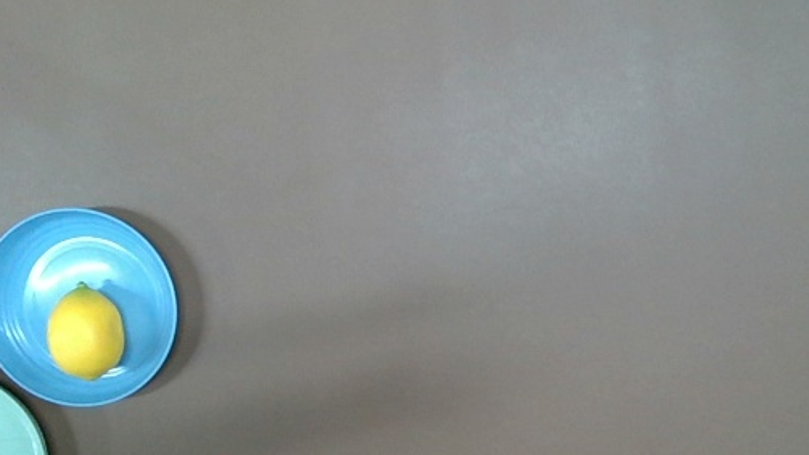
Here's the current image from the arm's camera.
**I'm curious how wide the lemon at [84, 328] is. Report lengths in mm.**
76 mm

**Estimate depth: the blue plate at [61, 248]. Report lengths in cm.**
62.0 cm

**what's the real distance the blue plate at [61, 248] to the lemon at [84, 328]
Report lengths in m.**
0.103 m

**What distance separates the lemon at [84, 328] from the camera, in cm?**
57.3 cm

